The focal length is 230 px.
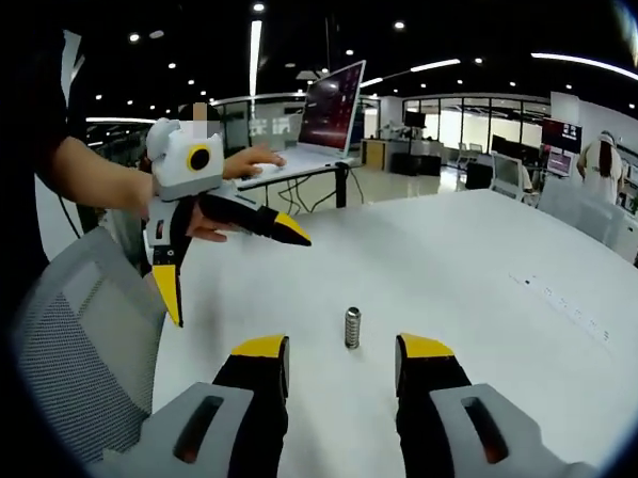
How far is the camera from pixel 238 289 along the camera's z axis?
1.124 ft

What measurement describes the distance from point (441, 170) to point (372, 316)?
5.807m

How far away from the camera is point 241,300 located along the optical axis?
12.51 inches

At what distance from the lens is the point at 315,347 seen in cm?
23.9

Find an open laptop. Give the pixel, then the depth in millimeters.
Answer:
(331, 106), 518 millimeters

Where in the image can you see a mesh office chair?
(75, 339)

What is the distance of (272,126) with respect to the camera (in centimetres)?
514.4

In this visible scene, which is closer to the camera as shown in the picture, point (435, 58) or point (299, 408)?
point (299, 408)

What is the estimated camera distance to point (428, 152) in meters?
4.725

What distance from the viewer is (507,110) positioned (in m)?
3.296

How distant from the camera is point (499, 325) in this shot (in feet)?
0.713

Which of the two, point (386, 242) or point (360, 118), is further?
point (360, 118)

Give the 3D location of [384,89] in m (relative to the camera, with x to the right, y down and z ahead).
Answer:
(1.767, -4.228, 5.154)

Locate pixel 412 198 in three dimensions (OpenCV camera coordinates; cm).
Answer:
(32.3, -14.0, 73.1)

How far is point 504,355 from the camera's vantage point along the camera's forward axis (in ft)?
0.573

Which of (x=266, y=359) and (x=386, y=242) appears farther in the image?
(x=386, y=242)

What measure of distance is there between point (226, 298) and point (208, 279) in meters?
0.076

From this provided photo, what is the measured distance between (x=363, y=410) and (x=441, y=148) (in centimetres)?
597.6

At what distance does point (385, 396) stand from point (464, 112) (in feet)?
21.379
